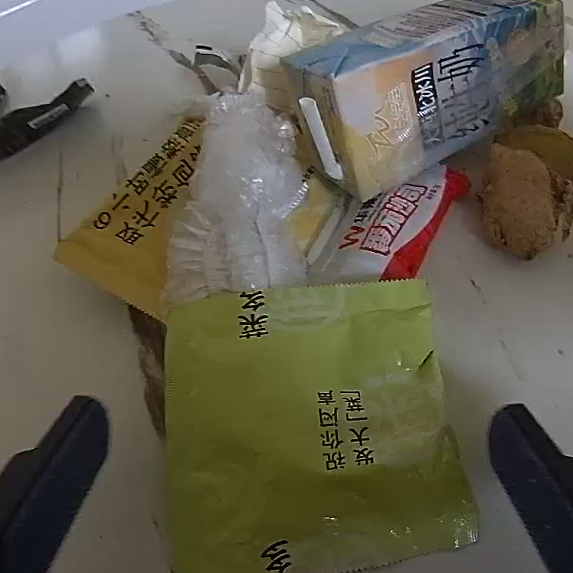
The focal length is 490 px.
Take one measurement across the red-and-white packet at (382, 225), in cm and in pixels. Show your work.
Real size ≈ 3.6 cm
Edge pixels: (349, 205), (426, 253)
Apparent size = √((426 − 349)² + (253 − 205)²) = 91 px
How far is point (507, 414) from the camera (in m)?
0.100
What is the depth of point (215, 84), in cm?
27.2
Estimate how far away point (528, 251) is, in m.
0.166
